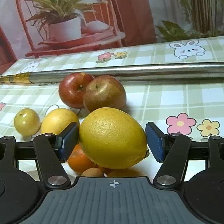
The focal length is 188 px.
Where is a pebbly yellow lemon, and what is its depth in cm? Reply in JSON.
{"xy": [112, 137], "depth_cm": 12.5}
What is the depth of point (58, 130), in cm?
23.3
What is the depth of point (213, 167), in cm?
6.1
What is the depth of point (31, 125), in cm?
27.7
